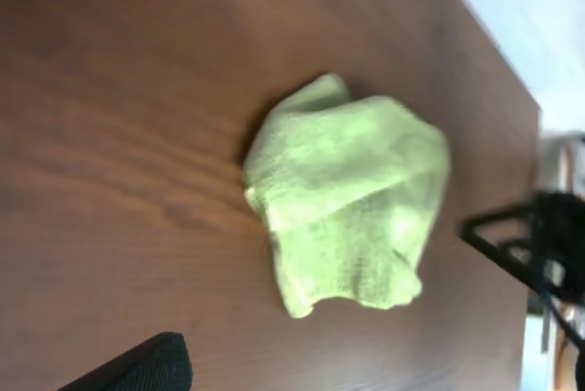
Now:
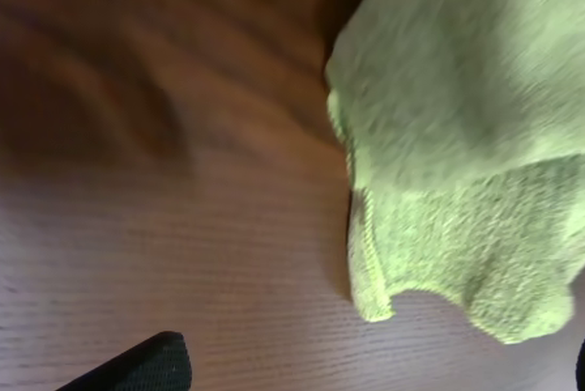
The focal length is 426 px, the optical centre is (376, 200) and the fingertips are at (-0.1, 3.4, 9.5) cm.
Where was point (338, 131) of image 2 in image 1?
[256, 207]
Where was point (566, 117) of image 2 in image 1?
[365, 172]
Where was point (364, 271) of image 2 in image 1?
[288, 285]
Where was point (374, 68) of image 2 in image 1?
[266, 172]
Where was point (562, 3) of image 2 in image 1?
[349, 121]
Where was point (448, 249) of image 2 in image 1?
[336, 265]
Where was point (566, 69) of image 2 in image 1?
[360, 151]
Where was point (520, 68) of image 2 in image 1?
[336, 156]
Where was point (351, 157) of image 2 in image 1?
[266, 217]
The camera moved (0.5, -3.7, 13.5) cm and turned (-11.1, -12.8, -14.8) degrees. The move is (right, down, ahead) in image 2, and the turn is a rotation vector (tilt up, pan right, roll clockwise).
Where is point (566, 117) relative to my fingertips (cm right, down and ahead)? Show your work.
Match in image 1: (365, 172)
Lens distortion: small
Corrected for the turn = (365, 172) rotated by (11.1, 12.8, 14.8) degrees = (481, 97)
Parallax in x = 481 - 566 = -85 px
Pixels from centre = 481 - 376 = 105 px
Depth = (focal length * move right - pixels from centre * move ahead) / parallax = (426 * 0.5 - 105 * 13.5) / (-85) = (213 - 1417.5) / (-85) = -1204.5 / (-85) = 14.2 cm
Right of the camera = (x - centre x) * depth / focal length = (566 - 376) * 14.2 / 426 = 6.3 cm
Down from the camera = (y - centre y) * depth / focal length = (117 - 200) * 14.2 / 426 = -2.8 cm
From the fingertips = (right, down, depth) - fingertips = (6.3, -2.8, 14.2) - (-0.1, 3.4, 9.5) = (6.4, -6.2, 4.7) cm
Between the fingers? no
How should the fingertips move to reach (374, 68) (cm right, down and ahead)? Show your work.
Match in image 1: (266, 172)
Lens distortion: small
Corrected for the turn = (266, 172) rotated by (11.1, 12.8, 14.8) degrees = (382, 74)
Parallax in x = 382 - 374 = 8 px, too small to triangulate
Estimated depth: about 13.4 cm
Right of the camera = (x - centre x) * depth / focal length = (374 - 376) * 13.4 / 426 = -0.1 cm
Down from the camera = (y - centre y) * depth / focal length = (68 - 200) * 13.4 / 426 = -4.2 cm
From the fingertips = (right, down, depth) - fingertips = (-0.1, -4.2, 13.4) - (-0.1, 3.4, 9.5) = (0.0, -7.6, 3.9) cm
Between the fingers? no
